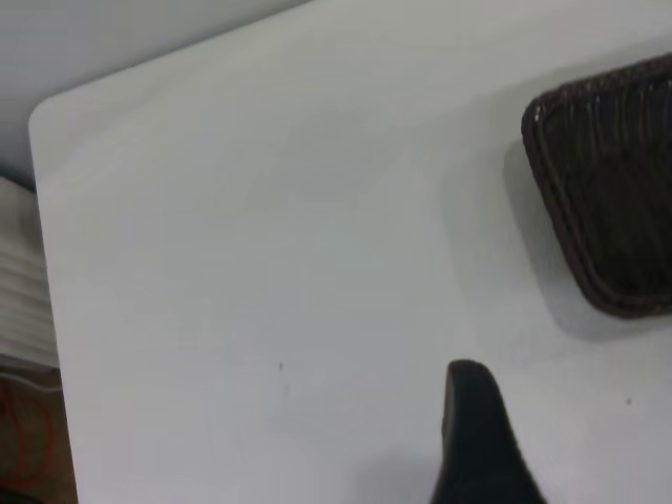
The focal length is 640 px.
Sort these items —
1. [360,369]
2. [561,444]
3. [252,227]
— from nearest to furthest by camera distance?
[561,444] → [360,369] → [252,227]

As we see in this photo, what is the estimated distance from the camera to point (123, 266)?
64.3 centimetres

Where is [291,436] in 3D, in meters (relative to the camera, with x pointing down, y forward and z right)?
(0.155, 0.567, -0.046)

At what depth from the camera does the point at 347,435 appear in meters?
0.558

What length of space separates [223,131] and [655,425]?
481mm

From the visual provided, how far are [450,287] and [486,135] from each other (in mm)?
152

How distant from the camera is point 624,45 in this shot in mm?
614

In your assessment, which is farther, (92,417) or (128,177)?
(128,177)

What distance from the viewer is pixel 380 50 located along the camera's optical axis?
660 mm

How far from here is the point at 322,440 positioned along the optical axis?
561 millimetres

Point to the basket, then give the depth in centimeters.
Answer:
(614,201), 56.2 centimeters

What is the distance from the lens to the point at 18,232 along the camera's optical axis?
80.0 cm

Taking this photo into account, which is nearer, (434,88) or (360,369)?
(360,369)

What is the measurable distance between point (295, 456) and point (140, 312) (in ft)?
0.677

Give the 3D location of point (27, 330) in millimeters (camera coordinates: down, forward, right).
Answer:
(96, 885, -429)

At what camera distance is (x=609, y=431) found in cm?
52.3

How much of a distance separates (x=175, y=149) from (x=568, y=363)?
0.434 m

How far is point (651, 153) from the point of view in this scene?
1.855ft
